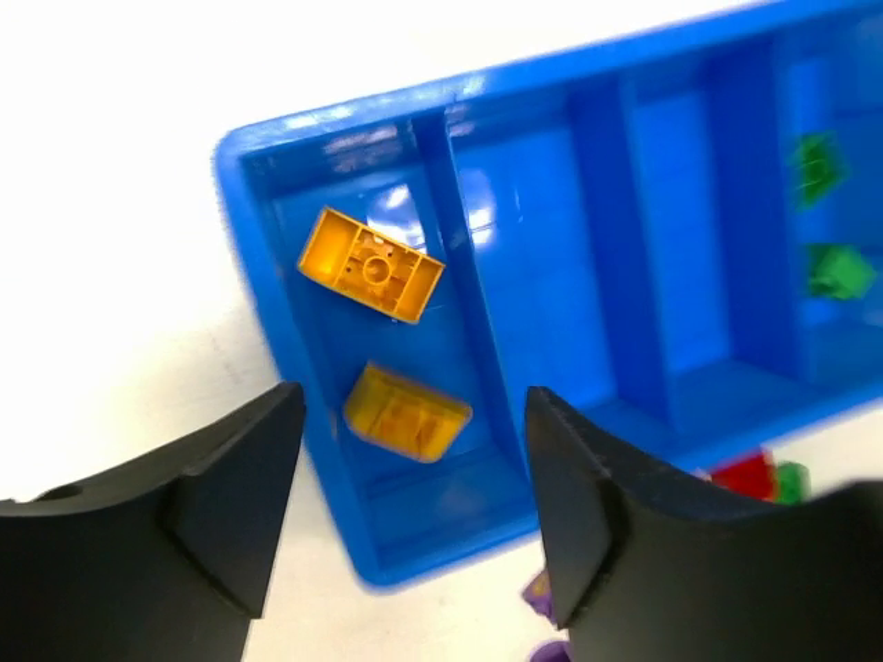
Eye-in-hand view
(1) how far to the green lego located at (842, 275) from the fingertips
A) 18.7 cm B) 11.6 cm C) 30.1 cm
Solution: C
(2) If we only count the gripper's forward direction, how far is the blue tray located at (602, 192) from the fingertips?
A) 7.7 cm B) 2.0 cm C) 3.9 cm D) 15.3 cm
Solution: D
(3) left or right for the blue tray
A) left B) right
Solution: B
